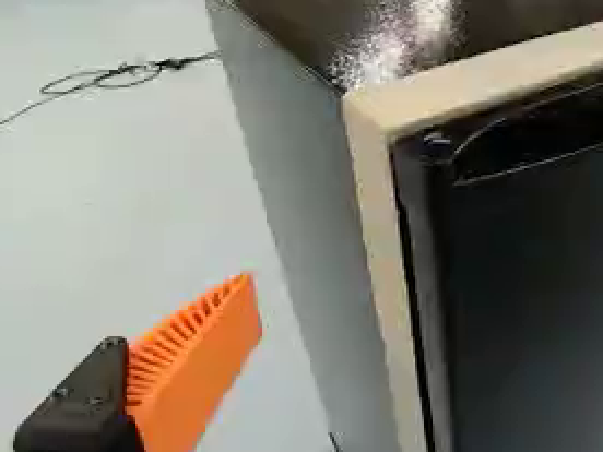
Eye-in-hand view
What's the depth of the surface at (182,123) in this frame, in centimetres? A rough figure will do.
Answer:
229
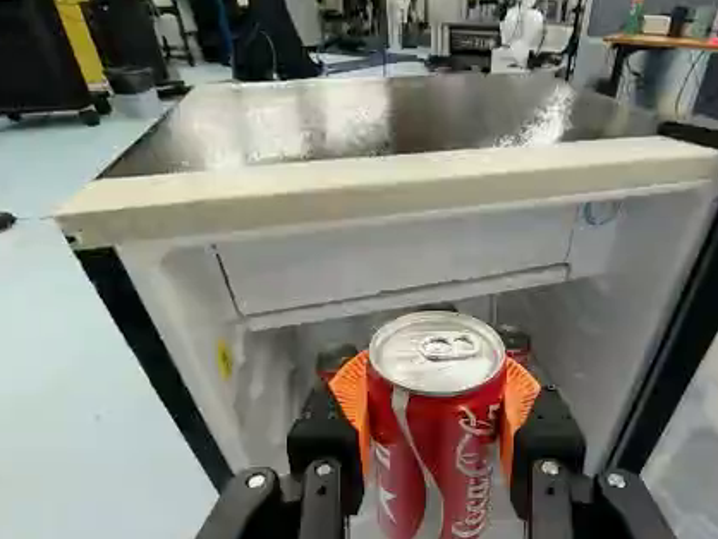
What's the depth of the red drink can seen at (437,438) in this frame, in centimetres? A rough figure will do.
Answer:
14
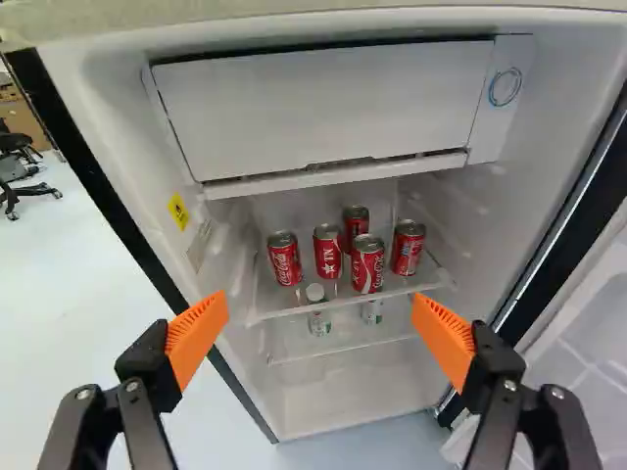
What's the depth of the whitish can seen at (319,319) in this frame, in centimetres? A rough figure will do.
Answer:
55
